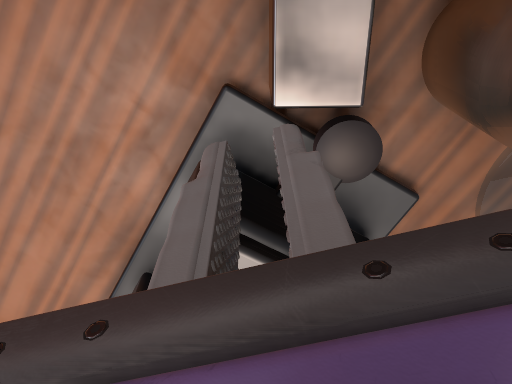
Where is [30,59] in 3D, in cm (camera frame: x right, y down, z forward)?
(-16.0, -9.4, 29.0)

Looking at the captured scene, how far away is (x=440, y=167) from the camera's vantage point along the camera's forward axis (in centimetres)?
33.0

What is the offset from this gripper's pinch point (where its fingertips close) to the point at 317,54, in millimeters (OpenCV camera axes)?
(35, -63, 47)

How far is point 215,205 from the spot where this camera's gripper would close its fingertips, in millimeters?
62

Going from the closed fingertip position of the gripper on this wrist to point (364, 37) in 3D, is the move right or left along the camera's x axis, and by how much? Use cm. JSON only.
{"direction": "right", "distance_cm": 6.0}

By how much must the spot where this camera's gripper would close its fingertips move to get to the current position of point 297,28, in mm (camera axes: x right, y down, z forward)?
(23, -75, 40)

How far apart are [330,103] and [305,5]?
0.056 meters

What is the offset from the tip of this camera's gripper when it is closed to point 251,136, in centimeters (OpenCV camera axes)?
(-0.4, -2.6, 11.7)

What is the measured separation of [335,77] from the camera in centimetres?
23.8

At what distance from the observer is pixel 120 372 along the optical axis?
0.063 m

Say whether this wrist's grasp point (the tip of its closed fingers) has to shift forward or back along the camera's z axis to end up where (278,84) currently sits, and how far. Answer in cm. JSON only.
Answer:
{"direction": "forward", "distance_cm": 5.4}

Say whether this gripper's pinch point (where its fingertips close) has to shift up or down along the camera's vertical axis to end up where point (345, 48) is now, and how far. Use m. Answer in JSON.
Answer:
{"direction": "up", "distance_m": 0.066}

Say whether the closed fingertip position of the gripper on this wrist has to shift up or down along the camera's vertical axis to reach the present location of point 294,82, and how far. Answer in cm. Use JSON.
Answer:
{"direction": "up", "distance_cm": 4.9}

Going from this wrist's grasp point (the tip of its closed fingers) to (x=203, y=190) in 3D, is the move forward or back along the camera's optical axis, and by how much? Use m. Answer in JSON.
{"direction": "back", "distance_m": 0.047}

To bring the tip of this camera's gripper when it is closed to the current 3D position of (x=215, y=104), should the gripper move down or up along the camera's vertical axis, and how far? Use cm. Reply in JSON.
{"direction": "up", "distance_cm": 4.7}

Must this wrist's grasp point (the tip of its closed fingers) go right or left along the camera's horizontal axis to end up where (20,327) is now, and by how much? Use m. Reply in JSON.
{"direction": "left", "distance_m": 0.046}

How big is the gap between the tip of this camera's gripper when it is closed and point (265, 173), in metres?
0.131

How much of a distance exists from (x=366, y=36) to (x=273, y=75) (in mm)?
56

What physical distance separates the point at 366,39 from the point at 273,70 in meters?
0.054

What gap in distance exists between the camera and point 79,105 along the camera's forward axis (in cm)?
30.5
